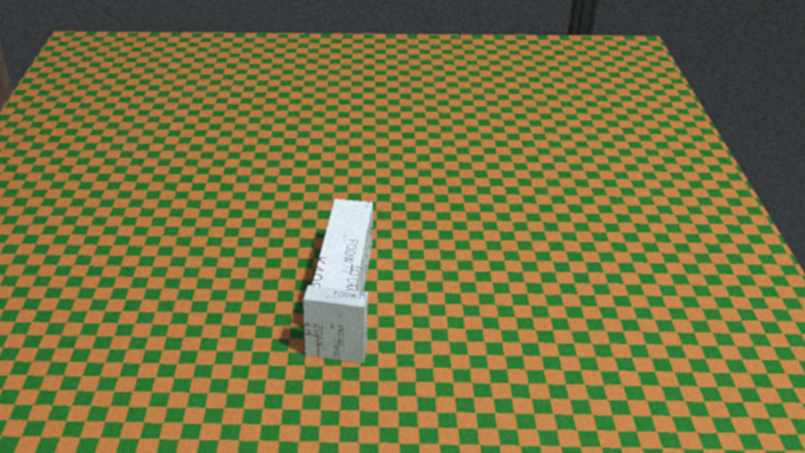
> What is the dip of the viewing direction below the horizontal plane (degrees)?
roughly 38 degrees
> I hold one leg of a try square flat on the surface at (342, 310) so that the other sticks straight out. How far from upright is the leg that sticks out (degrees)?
roughly 90 degrees
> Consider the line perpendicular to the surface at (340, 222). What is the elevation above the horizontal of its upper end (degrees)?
roughly 90 degrees
